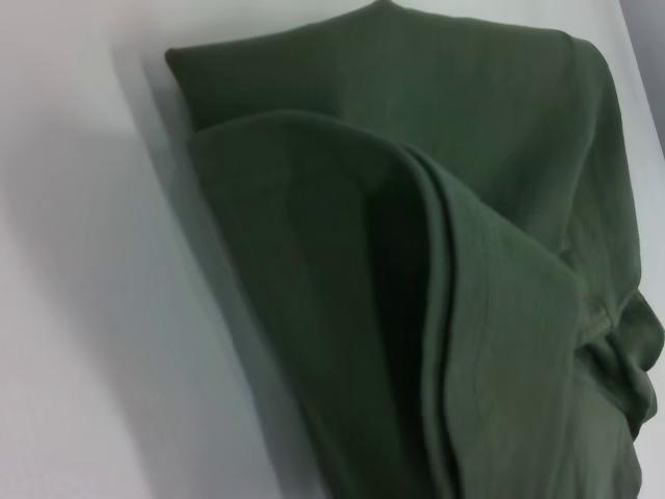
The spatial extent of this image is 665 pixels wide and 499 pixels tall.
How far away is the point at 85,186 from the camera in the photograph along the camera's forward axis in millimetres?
151

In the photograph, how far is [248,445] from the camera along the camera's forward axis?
17.1cm

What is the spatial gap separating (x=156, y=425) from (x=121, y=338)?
0.023 meters

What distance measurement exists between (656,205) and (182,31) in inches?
18.76

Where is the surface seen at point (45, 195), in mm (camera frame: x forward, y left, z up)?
(144, 63, 13)

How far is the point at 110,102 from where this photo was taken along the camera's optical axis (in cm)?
16.1

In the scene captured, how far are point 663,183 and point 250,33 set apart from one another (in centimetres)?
49.1

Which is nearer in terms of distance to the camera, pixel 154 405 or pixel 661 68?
pixel 154 405

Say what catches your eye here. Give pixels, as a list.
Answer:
- shirt (447, 292)

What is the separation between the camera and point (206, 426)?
16.3 centimetres

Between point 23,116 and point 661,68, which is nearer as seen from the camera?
point 23,116

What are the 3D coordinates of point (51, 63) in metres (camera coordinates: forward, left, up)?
(0.151, 0.065, 0.045)

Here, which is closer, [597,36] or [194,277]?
[194,277]

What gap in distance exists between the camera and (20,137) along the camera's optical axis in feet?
0.466

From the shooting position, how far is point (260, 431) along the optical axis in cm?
17.4

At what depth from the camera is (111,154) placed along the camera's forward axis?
6.23 inches

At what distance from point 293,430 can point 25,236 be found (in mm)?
90

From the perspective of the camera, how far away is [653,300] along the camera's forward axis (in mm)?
472
